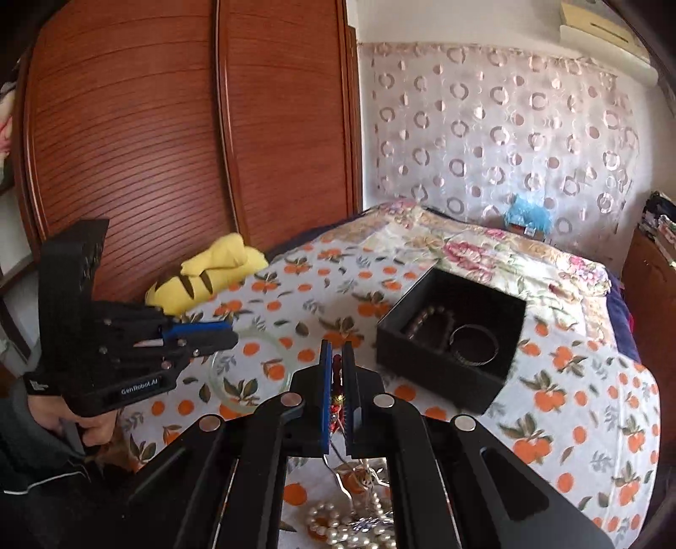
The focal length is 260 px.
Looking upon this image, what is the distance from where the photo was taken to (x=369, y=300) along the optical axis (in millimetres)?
352

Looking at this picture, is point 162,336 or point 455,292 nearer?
point 162,336

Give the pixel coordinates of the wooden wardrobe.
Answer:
[169,126]

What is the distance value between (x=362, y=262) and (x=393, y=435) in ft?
1.25

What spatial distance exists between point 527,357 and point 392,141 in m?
2.19

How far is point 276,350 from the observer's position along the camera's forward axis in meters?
0.29

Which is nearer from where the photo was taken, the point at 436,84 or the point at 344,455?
the point at 344,455

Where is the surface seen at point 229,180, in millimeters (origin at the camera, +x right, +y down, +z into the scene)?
(-377, -368, 809)

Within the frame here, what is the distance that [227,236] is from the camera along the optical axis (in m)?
0.69

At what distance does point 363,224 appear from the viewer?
124.9cm

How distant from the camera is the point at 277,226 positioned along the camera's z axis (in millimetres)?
1071

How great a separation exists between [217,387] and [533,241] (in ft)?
4.83

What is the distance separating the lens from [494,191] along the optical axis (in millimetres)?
1652

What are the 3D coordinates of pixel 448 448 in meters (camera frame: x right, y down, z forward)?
(0.033, 0.049, 0.062)

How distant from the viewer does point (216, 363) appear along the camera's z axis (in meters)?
0.27

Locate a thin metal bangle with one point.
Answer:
[473,344]

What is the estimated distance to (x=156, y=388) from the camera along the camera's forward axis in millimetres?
123

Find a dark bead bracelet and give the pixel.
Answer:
[427,317]

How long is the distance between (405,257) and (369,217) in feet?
1.32

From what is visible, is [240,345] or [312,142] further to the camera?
[312,142]
